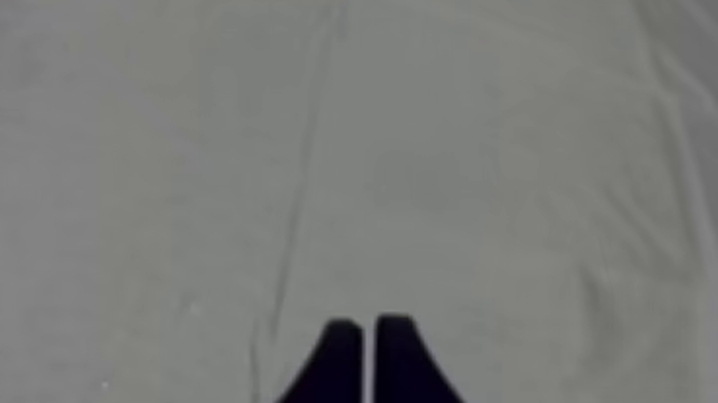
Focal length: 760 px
The distance between the camera and the point at column 158, row 51 comes out to 38.8 centimetres.
The z-distance from the camera to the point at column 650, row 115 is 45.0 centimetres.
The depth at the point at column 392, row 18 is 45.2 centimetres.
The point at column 697, row 322 appears at a camera distance of 34.1 centimetres.
Going straight from the point at column 697, row 322 to the point at column 189, row 193 covers 24.8 centimetres.
In camera coordinates, the point at column 189, row 193 has a depth of 33.2 centimetres.
From the viewpoint of this photo, the point at column 641, row 236 is 37.4 centimetres away.
Between the point at column 650, row 115 and the point at column 158, row 51, the distance is 29.8 centimetres.
